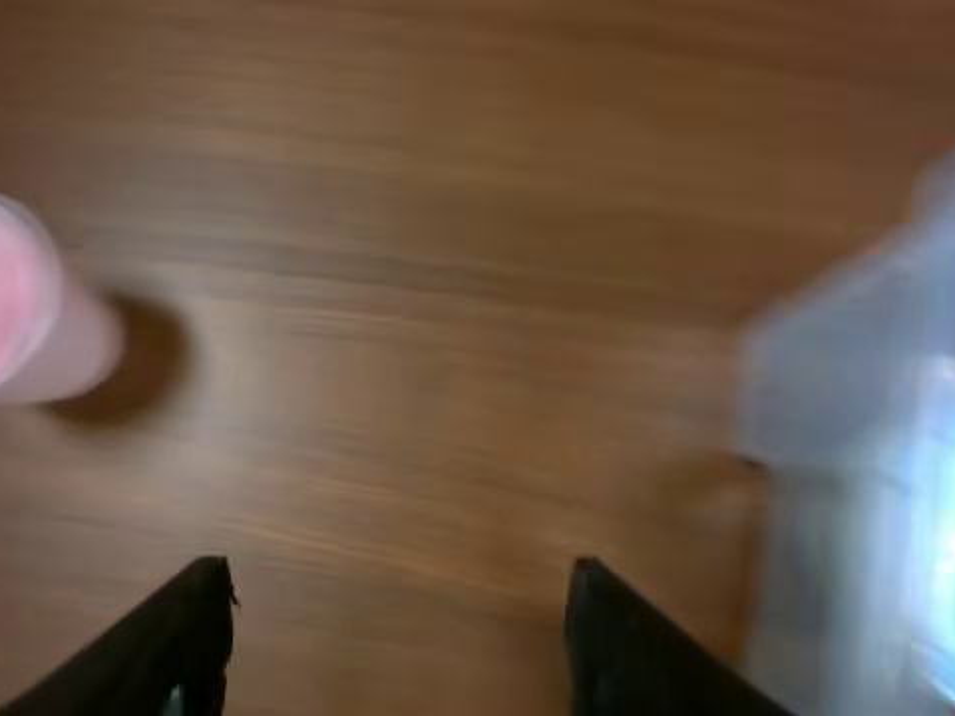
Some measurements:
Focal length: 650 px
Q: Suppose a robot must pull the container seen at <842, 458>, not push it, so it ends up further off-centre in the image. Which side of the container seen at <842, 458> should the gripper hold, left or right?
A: Right.
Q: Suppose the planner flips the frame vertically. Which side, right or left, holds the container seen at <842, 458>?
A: Right.
